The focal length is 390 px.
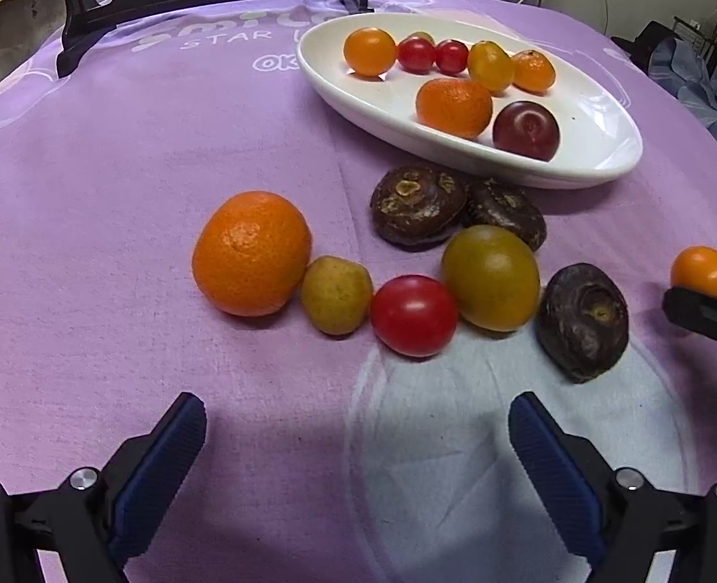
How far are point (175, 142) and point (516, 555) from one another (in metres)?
0.261

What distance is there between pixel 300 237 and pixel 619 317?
0.427 feet

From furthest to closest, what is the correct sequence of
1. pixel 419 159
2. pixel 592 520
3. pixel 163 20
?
pixel 163 20, pixel 419 159, pixel 592 520

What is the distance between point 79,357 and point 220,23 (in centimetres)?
38.2

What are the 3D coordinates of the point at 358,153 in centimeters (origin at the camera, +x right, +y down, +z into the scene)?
(0.0, -7.6, 20.7)

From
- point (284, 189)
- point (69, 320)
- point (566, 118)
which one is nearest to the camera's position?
point (69, 320)

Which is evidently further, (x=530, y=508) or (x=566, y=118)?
(x=566, y=118)

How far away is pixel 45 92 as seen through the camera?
254mm

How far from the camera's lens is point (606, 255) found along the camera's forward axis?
7.23 inches

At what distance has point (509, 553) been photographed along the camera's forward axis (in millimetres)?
101

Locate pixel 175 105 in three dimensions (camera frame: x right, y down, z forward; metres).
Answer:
(-0.127, -0.129, 0.230)

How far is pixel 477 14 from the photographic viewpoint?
385 mm

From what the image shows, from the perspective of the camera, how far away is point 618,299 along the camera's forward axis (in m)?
0.140

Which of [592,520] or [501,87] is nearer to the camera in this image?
[592,520]

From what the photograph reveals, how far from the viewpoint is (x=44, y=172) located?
0.186 meters

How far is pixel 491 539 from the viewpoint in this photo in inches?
4.10

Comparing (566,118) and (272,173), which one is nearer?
(272,173)

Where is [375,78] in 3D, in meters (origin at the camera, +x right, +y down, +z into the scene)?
(0.013, -0.155, 0.256)

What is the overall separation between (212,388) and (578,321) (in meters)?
0.137

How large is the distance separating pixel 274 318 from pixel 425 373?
60 millimetres

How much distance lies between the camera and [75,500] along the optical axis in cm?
5.5

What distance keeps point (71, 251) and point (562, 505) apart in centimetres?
21.7

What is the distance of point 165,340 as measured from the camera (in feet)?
0.446
